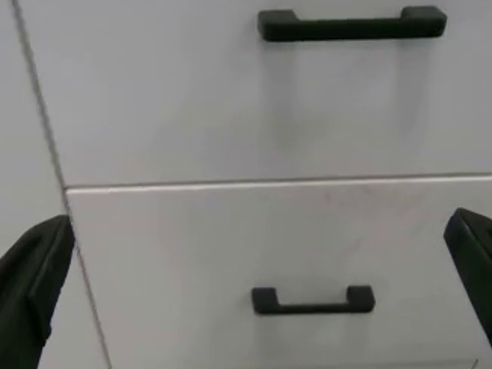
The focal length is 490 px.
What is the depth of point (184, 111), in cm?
29.8
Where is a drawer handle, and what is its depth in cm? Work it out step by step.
Pixel: (421, 20)
Opposite edges: (258, 26), (445, 22)
Apparent size = sqrt((445 - 258)^2 + (26 - 22)^2) = 187 px
Actual size: about 10.0 cm
Distance from the camera = focal length * actual size / apparent size = 490 * 10.0 / 187 = 26.2 cm
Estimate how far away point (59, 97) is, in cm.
28.7
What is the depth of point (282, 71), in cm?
28.5
